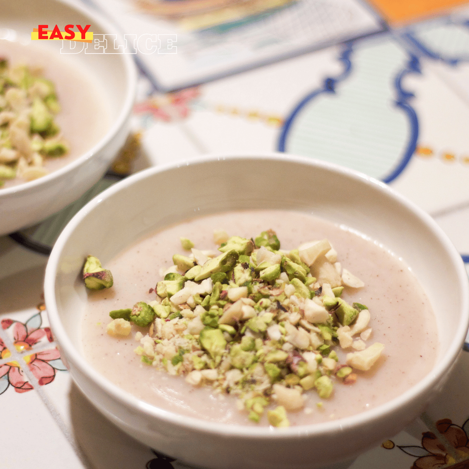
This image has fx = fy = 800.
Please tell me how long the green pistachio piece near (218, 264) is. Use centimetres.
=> Roughly 1.6 cm.
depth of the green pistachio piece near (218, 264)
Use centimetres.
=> 24.8 cm or so.
